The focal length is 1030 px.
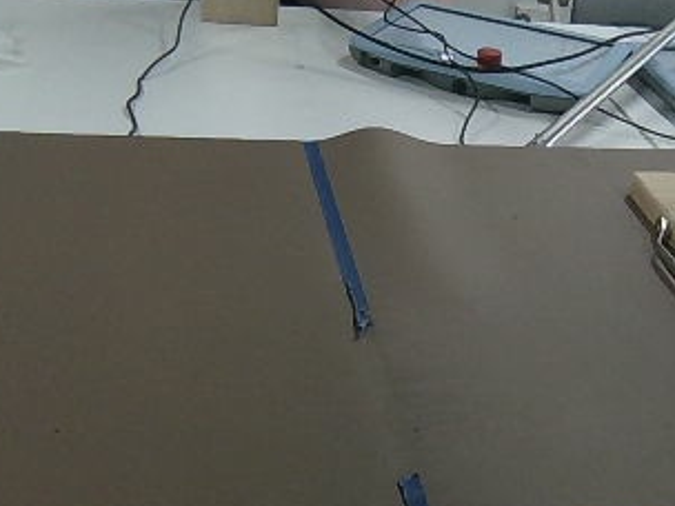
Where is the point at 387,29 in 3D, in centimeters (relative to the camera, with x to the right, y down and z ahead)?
(6.0, -26.1, 123.1)

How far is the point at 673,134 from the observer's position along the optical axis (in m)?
1.097

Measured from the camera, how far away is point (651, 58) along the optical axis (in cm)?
123.8

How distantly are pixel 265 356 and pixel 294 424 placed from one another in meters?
0.055

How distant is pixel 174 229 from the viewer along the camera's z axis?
0.615m

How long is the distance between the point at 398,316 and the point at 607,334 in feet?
0.373

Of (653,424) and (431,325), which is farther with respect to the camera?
(431,325)

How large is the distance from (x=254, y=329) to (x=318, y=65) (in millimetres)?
713

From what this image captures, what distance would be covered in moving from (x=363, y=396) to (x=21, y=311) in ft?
0.580

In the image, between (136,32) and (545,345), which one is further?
(136,32)

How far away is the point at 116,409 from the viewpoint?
18.36 inches

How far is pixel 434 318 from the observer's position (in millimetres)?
548

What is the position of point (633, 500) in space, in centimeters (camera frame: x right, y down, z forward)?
(12.7, 10.6, 42.8)

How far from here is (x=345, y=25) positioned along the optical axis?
1.318 metres

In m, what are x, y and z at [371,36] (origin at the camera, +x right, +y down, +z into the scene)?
(0.041, -0.249, 1.212)

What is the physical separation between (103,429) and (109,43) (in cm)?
82.3

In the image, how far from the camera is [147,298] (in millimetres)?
549

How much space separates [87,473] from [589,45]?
988mm

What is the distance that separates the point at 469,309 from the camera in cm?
55.7

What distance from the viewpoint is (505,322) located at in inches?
21.58

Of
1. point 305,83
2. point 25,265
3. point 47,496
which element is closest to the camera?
point 47,496

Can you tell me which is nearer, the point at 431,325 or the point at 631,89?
the point at 431,325

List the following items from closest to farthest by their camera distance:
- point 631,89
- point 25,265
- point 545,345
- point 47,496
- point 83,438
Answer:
1. point 47,496
2. point 83,438
3. point 545,345
4. point 25,265
5. point 631,89
